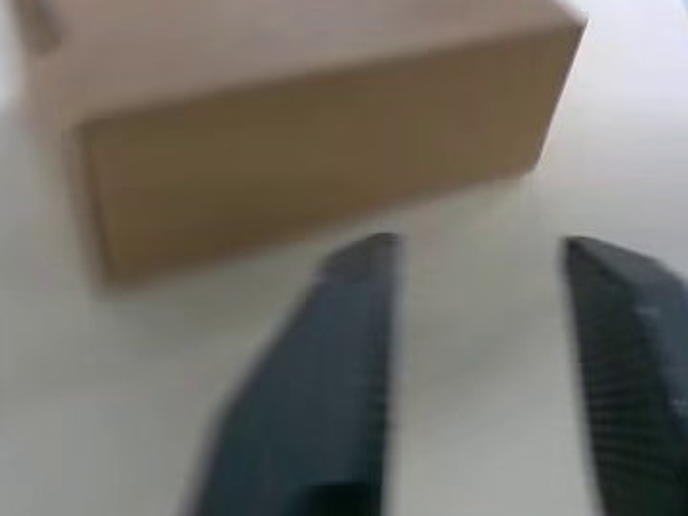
### Is the spot at (98, 226) more than 90 millimetres from where the picture was taken?
Yep.

### Is the spot at (104, 241) more than 470 millimetres from where the picture was taken?
Nope.

### Is the spot at (125, 310) more than 500 millimetres from where the picture was taken?
Nope.

### Is the spot at (237, 109) more than 91 millimetres from where the picture was taken?
Yep.

### Is the spot at (96, 100) more than 400 millimetres from where the picture was taken?
Nope.

### Is the spot at (417, 4) more than 300 millimetres from where the picture was taken?
Nope.

